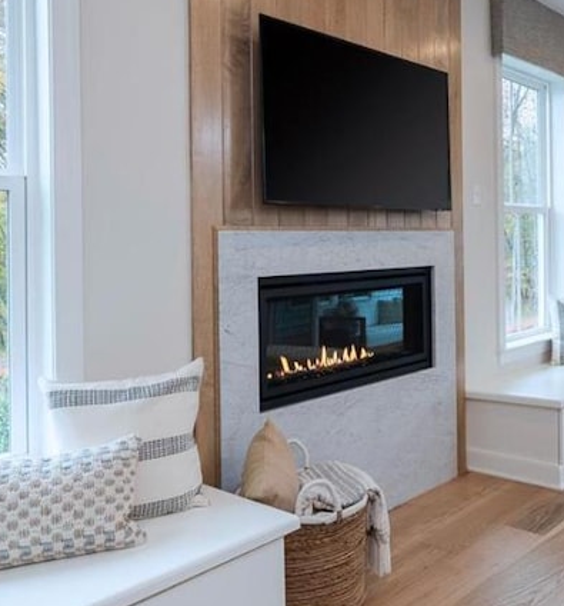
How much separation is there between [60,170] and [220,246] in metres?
0.60

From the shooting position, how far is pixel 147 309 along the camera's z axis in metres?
2.25

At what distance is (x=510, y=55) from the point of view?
3882 millimetres

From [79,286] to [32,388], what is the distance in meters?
0.32

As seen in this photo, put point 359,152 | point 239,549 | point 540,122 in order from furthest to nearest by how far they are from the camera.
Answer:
point 540,122
point 359,152
point 239,549

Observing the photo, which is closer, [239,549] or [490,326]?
[239,549]

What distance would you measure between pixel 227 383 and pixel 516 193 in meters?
2.72

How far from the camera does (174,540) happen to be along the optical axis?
1765 millimetres

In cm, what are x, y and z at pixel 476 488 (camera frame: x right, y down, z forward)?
(96, 91, 333)

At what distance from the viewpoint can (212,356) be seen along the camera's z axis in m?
2.41

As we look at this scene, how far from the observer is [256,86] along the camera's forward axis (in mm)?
2576

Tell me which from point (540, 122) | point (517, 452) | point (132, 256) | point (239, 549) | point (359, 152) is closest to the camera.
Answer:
point (239, 549)

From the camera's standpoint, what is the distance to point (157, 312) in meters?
2.27

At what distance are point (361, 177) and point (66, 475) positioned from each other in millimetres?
1738

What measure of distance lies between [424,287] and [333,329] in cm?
64

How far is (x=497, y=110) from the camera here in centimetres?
384

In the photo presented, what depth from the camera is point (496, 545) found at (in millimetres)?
2644

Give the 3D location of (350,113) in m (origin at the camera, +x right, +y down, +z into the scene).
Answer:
(0.28, -0.76, 2.84)

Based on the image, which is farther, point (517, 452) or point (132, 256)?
point (517, 452)

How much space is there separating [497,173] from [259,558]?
2.77m

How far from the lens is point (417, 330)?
336 centimetres

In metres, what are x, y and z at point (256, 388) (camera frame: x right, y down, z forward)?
(-0.09, 0.31, 2.54)

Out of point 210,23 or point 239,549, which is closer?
point 239,549
